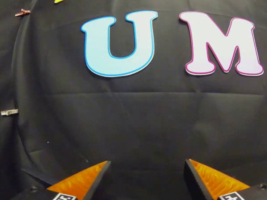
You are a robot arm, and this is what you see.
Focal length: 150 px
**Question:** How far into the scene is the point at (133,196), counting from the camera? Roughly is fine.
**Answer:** Roughly 585 mm.

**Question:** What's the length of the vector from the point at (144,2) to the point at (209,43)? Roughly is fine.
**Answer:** About 332 mm.

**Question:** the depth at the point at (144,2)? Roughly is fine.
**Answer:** 483 mm.

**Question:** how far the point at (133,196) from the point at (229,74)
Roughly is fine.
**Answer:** My estimate is 778 mm.

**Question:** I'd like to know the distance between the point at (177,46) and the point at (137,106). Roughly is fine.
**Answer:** Straight line: 297 mm.

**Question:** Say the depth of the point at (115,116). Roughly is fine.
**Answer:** About 555 mm from the camera.

